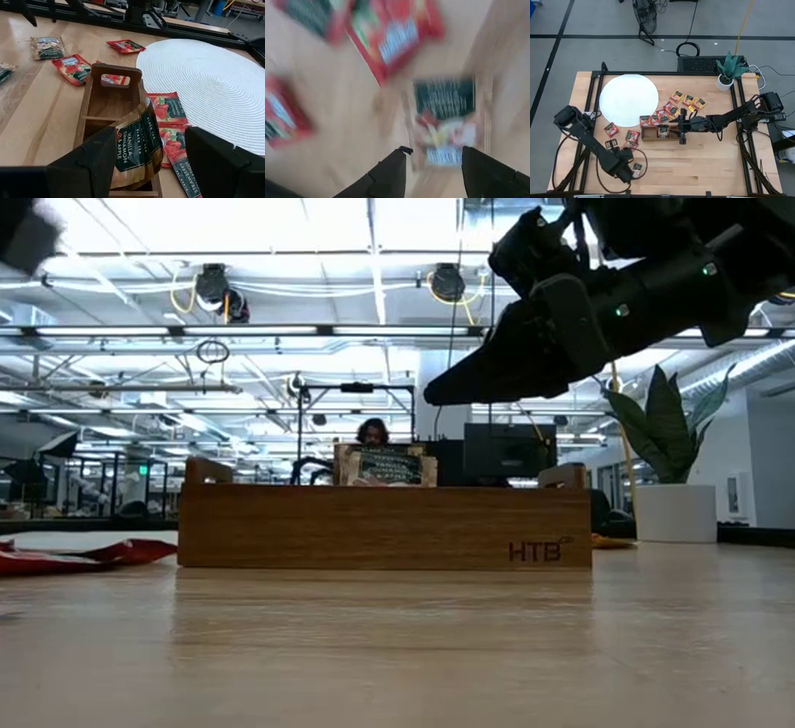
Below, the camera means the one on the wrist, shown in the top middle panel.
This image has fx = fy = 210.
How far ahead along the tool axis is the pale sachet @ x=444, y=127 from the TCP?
5.2 centimeters.
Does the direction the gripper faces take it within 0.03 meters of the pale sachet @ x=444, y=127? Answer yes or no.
Yes.
